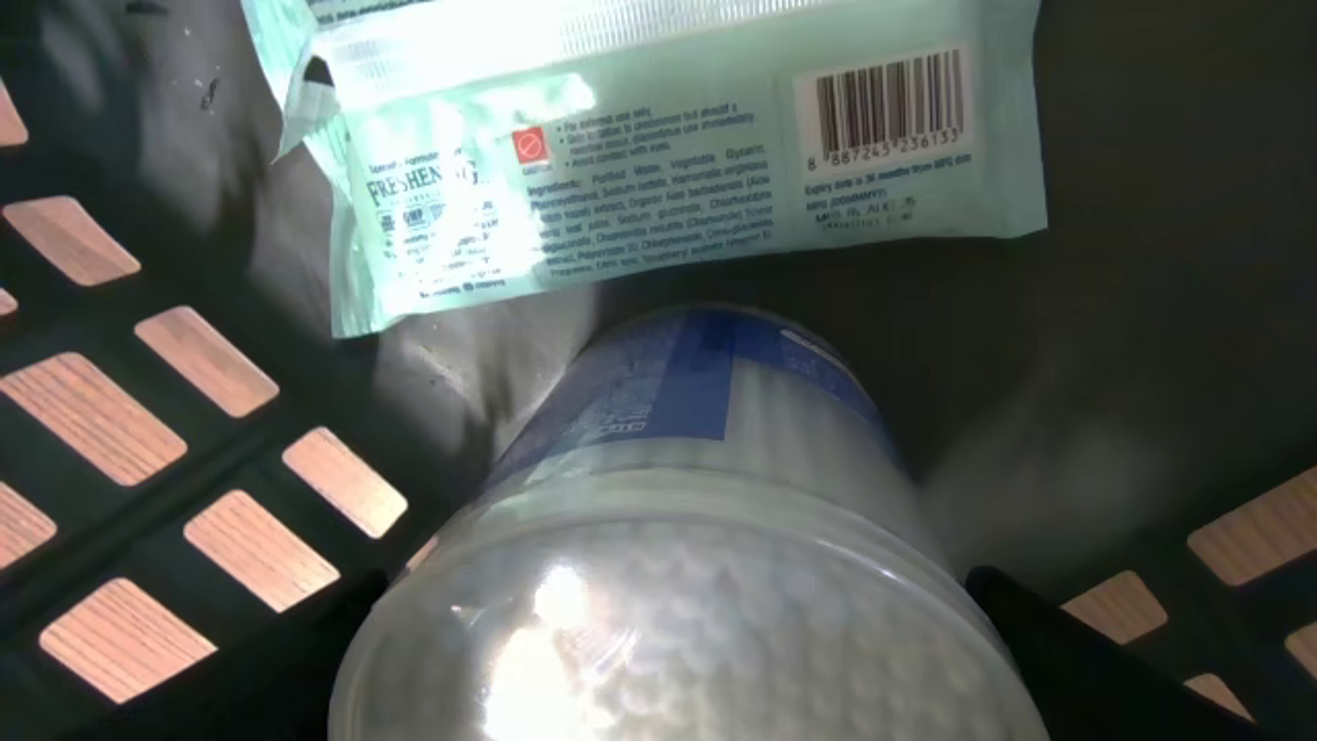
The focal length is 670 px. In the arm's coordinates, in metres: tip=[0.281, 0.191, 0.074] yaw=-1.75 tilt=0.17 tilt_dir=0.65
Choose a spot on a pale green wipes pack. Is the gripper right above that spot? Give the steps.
Pale green wipes pack: pixel (564, 143)
Going straight down, the gripper lands at: (657, 607)
Offset right in the image ~ -0.020 m
Offset up in the image ~ 0.062 m
Image right, in the arm's axes = (cos(yaw), sin(yaw)) = (cos(-1.75), sin(-1.75)) = (-0.178, -0.984)
Image up, in the arm's axes = (-sin(yaw), cos(yaw)) = (0.984, -0.178)
Move = offset right * image right + offset up * image up = -0.020 * (-0.178, -0.984) + 0.062 * (0.984, -0.178) = (0.065, 0.009) m
Target = tip + move = (0.281, 0.191) + (0.065, 0.009) = (0.346, 0.200) m
Length of the move = sqrt(0.065**2 + 0.009**2) = 0.066 m
Lined up (within 0.02 m)? 0.066 >= 0.02, so no
